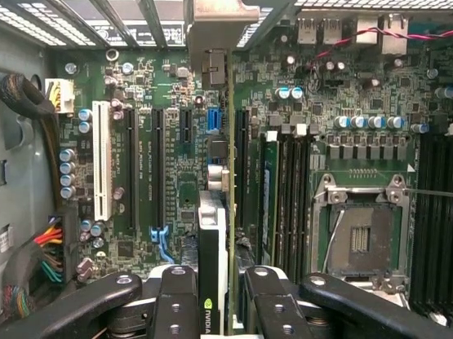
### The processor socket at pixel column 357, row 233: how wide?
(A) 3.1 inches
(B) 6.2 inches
A

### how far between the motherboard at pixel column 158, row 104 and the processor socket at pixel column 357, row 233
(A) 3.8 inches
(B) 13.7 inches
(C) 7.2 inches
C

